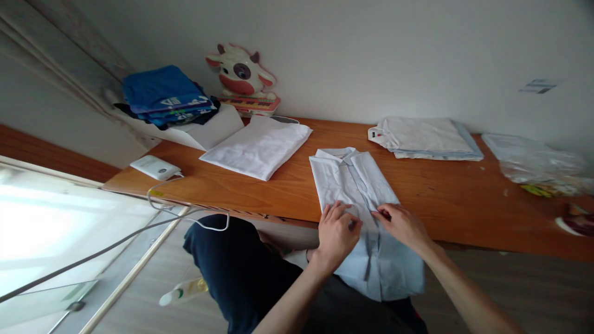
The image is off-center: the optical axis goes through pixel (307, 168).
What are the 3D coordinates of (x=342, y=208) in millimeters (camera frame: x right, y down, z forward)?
(90, 140, 376)

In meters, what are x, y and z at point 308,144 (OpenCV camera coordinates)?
(0.001, -0.122, 0.579)

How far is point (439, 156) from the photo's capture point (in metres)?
0.54

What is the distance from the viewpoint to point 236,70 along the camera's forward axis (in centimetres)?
50.7

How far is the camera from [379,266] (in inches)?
15.98

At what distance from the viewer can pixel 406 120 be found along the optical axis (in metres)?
0.62

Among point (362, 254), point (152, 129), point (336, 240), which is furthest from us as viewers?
point (152, 129)

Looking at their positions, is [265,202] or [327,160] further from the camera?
[327,160]

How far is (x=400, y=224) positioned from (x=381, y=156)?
32.6 cm

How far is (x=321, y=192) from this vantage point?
0.43m

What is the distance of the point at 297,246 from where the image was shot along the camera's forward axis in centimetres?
75.7

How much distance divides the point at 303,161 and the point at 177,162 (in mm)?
446

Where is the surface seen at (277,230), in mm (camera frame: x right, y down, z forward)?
(-164, 440, 758)

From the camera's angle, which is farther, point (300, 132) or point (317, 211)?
point (300, 132)

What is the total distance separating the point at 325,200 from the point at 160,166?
1.793ft

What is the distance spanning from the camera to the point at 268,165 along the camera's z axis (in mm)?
485

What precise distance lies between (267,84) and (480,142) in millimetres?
953

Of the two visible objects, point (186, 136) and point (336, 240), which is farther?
point (186, 136)

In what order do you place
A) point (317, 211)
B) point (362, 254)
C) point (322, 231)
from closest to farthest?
point (322, 231), point (317, 211), point (362, 254)

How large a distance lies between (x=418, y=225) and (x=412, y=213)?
0.04 meters

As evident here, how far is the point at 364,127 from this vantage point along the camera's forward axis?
0.66 meters

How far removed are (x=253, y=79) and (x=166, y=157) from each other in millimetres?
500

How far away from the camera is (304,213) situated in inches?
15.78
